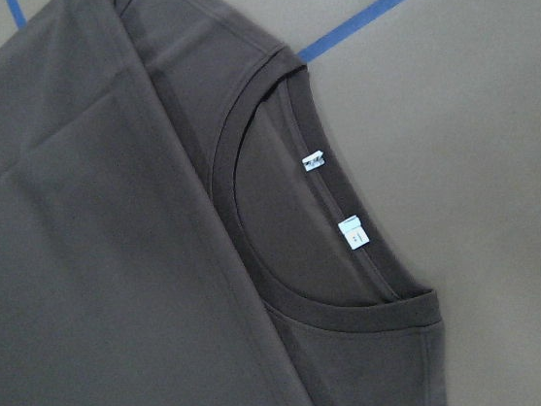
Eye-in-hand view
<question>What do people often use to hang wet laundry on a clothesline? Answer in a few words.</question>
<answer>Clothes pegs (clothespins)</answer>
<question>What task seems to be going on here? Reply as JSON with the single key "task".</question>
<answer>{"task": "handling or folding a garment"}</answer>
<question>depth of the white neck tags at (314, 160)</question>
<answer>29.7 centimetres.</answer>
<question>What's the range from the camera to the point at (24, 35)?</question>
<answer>38.4 centimetres.</answer>
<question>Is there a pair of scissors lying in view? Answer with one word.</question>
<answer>No</answer>
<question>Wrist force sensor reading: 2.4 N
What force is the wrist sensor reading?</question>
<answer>The wrist sensor is reading 2.4 N.</answer>
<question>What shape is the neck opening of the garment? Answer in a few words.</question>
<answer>A rounded oval</answer>
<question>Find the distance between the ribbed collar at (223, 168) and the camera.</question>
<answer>31.8 centimetres.</answer>
